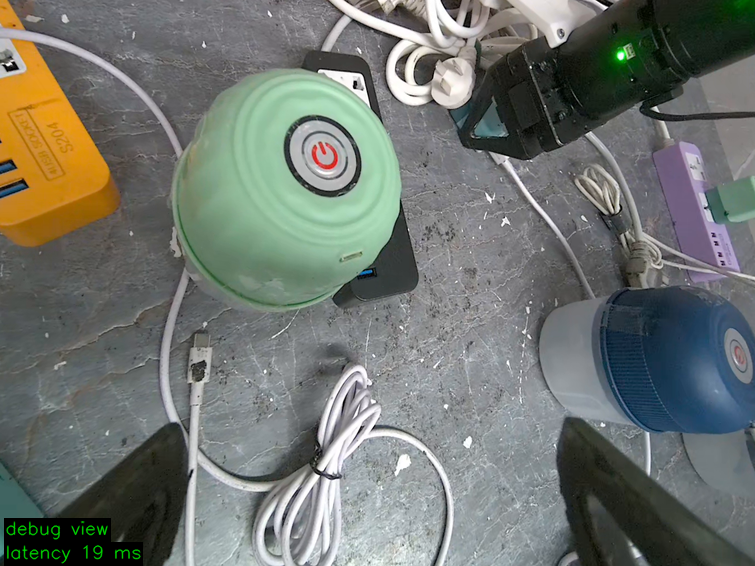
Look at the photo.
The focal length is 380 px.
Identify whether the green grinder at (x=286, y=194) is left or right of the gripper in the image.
left
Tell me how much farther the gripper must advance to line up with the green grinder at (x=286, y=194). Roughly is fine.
55 mm
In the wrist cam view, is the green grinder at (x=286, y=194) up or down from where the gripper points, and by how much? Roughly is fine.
up by 43 mm
